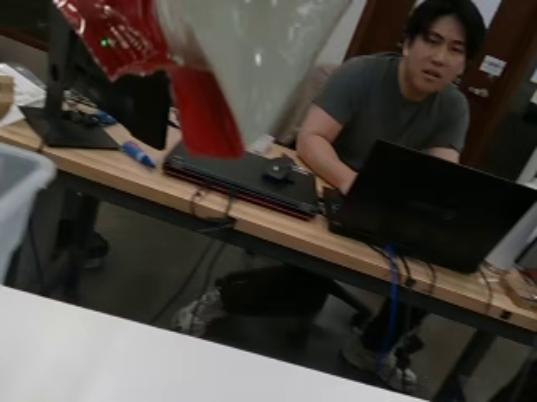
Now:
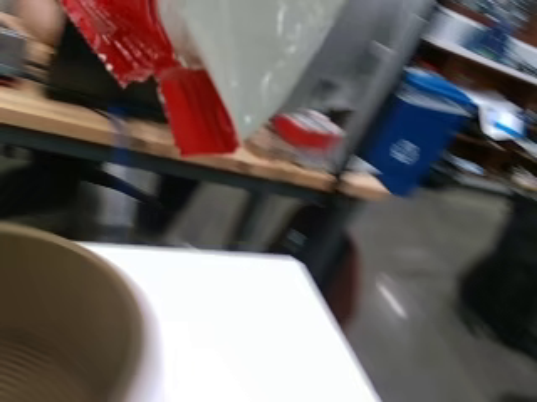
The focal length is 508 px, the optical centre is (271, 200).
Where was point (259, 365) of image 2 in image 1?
out of view
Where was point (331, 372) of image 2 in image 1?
out of view
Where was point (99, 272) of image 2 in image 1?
out of view
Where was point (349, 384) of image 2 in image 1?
out of view
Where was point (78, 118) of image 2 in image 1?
[360, 253]
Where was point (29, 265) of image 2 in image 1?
out of view
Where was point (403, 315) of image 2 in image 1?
out of view
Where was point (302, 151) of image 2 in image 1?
out of view
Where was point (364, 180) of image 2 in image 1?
out of view
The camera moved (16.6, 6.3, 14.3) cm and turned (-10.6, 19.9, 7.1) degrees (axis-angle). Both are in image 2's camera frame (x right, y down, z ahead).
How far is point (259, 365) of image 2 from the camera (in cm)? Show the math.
Same point in image 1: out of view, so can't triangulate
Depth ≈ 46.7 cm
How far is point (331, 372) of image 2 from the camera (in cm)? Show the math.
Same point in image 1: out of view, so can't triangulate
Depth ≈ 49.5 cm
